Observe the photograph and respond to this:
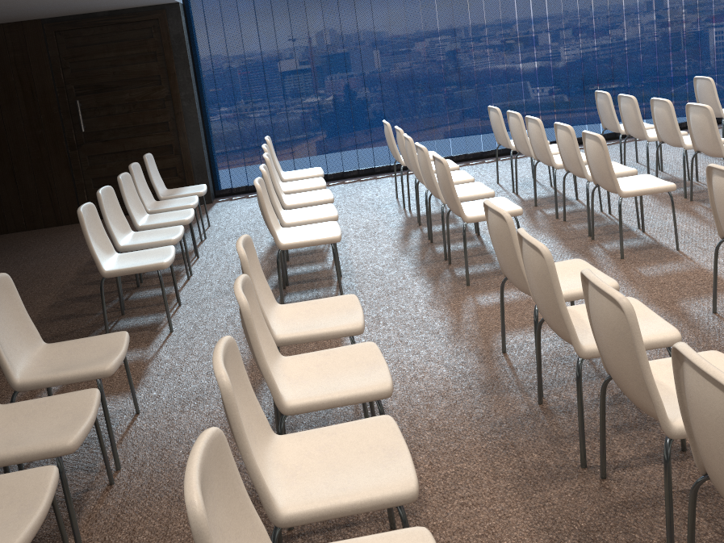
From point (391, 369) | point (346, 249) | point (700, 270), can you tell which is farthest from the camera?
point (346, 249)

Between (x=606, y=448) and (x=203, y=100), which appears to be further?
(x=203, y=100)

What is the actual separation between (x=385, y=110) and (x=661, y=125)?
140 inches

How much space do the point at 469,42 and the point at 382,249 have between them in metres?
4.02

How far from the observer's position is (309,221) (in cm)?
537

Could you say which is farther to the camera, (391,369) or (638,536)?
(391,369)

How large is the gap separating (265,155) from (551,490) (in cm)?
390

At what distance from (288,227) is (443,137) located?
439 centimetres

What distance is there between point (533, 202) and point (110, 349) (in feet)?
14.8

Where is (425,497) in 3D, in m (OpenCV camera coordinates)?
(0.25, 0.86, 2.90)

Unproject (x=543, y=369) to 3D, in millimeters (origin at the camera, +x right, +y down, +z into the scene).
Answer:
(925, 488, 3727)

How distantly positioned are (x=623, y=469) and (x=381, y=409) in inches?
38.8

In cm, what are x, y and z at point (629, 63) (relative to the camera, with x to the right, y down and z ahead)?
(352, -271, 899)

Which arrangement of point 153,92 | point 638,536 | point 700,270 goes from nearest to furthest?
point 638,536 < point 700,270 < point 153,92

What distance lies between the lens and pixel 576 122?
9177 mm

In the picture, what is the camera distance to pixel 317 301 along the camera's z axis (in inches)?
146

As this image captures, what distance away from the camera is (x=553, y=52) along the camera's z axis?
884 cm

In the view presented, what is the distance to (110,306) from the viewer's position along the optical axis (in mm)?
5528

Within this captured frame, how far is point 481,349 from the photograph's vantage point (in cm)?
402

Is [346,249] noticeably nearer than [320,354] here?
No

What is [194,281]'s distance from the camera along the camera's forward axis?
585cm

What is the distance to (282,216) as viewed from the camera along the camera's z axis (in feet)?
18.3

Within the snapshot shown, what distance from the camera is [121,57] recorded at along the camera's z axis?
8118 mm
